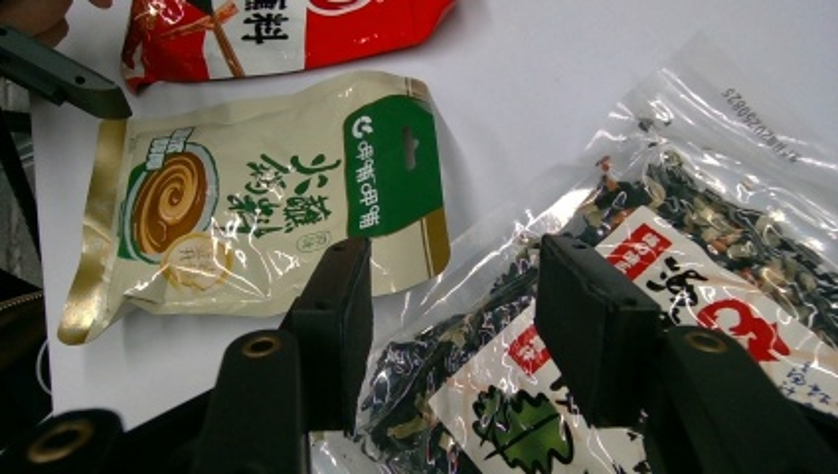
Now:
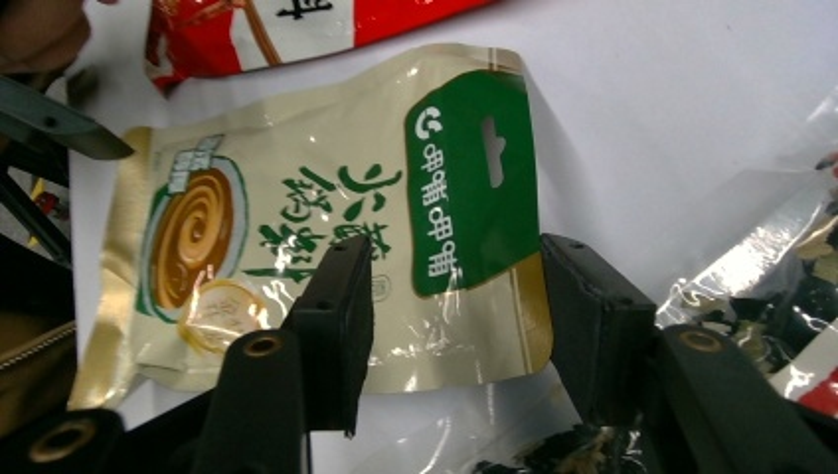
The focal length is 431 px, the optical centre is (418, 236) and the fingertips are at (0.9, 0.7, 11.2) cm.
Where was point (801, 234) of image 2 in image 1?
[583, 199]
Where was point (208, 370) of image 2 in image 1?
[184, 303]
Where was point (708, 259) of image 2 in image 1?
[535, 215]
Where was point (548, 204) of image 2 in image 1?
[445, 183]
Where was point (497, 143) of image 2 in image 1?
[412, 143]
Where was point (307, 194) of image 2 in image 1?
[266, 174]
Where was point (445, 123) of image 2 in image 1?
[375, 127]
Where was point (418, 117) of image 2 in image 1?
[354, 122]
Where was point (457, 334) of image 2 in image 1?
[378, 263]
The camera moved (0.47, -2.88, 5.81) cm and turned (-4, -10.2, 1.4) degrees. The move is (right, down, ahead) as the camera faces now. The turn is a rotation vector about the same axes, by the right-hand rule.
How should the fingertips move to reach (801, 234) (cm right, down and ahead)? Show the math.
Match in image 1: (583, 199)
Lens distortion: small
With the camera's turn undone = (583, 199) rotated by (4, 10.2, -1.4) degrees = (679, 158)
Parallax in x = 679 − 801 = -122 px
Pixels from centre = 679 − 418 = 261 px
Depth = (focal length × move right − pixels from centre × move ahead) / parallax = (431 × 0.47 − 261 × 5.81) / (-122) = (202.57 − 1516.41) / (-122) = -1313.84 / (-122) = 10.8 cm
Right of the camera = (x − centre x) × depth / focal length = (801 − 418) × 10.8 / 431 = 9.6 cm
Down from the camera = (y − centre y) × depth / focal length = (234 − 236) × 10.8 / 431 = -0.1 cm
From the fingertips = (right, down, depth) − fingertips = (9.6, -0.1, 10.8) − (0.9, 0.7, 11.2) = (8.7, -0.8, -0.4) cm
Between the fingers? no
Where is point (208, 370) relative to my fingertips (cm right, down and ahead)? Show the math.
Match in image 1: (184, 303)
Lens distortion: small
With the camera's turn undone = (184, 303) rotated by (4, 10.2, -1.4) degrees = (278, 273)
Parallax in y = 273 − 370 = -97 px
Pixels from centre = 273 − 236 = 37 px
Depth = (focal length × move down − pixels from centre × move ahead) / parallax = (431 × (-2.88) − 37 × 5.81) / (-97) = (-1241.28 − 214.97) / (-97) = -1456.25 / (-97) = 15.0 cm
Right of the camera = (x − centre x) × depth / focal length = (208 − 418) × 15.0 / 431 = -7.3 cm
Down from the camera = (y − centre y) × depth / focal length = (370 − 236) × 15.0 / 431 = 4.7 cm
From the fingertips = (right, down, depth) − fingertips = (-7.3, 4.7, 15.0) − (0.9, 0.7, 11.2) = (-8.2, 4.0, 3.8) cm
Between the fingers? no
